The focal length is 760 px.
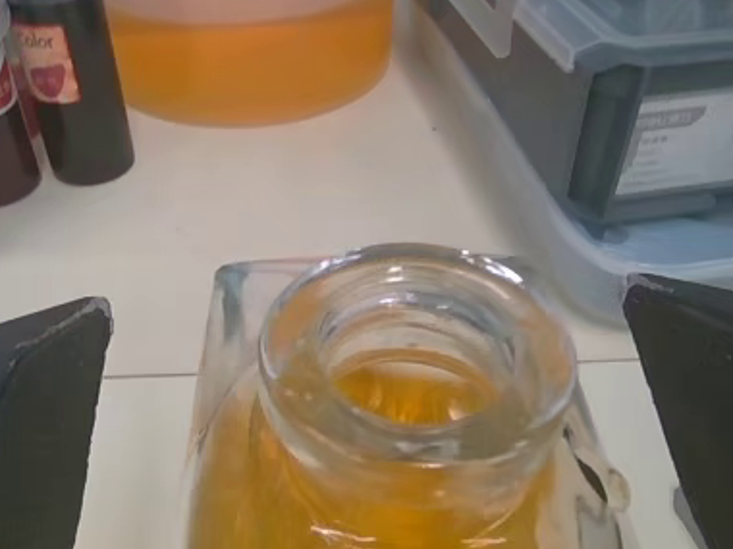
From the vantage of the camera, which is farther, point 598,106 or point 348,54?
point 348,54

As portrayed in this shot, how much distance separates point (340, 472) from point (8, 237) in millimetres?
255

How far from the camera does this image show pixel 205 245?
0.297m

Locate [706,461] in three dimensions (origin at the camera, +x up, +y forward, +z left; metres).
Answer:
(-0.020, 0.084, -0.036)

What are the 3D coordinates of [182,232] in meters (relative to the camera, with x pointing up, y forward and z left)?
(0.017, 0.303, 0.075)

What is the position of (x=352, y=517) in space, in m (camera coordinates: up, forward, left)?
(-0.028, 0.088, 0.002)

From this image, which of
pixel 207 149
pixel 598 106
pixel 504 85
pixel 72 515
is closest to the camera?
pixel 72 515

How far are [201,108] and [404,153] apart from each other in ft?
0.322

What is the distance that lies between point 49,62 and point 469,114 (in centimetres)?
17.5

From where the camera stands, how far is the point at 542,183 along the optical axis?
269 millimetres

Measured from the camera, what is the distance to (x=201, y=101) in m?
0.350

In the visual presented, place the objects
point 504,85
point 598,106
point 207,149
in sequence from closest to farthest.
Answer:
point 598,106 → point 504,85 → point 207,149

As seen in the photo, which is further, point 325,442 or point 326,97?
point 326,97

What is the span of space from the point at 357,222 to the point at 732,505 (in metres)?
0.241

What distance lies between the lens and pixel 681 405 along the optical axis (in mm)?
89

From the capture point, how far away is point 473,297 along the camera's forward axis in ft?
0.334

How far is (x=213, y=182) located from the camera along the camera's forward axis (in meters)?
0.332

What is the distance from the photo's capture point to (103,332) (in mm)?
92

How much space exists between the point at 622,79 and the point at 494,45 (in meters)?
0.071

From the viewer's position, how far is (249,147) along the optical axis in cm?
35.3

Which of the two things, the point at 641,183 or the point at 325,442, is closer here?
the point at 325,442

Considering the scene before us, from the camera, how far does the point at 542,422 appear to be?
93 mm
